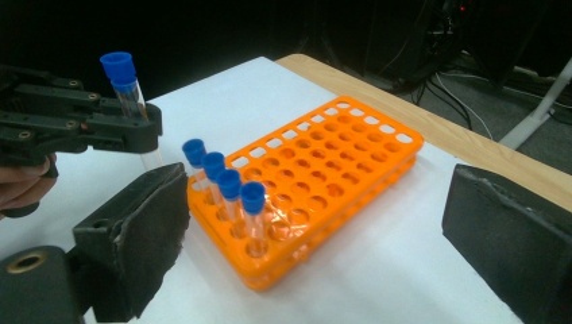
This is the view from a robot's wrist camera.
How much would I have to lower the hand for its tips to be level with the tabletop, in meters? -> 0.174
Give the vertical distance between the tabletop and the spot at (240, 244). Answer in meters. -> 0.049
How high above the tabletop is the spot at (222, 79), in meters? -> 0.000
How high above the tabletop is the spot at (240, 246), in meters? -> 0.049
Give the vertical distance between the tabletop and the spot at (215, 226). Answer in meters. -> 0.049
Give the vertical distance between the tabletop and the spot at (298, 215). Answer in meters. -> 0.045
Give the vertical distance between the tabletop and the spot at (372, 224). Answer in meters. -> 0.000
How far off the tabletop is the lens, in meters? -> 0.257
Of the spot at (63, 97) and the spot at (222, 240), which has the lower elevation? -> spot at (222, 240)
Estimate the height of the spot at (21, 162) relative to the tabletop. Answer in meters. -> 0.146
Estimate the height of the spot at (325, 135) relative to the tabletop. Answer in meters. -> 0.048
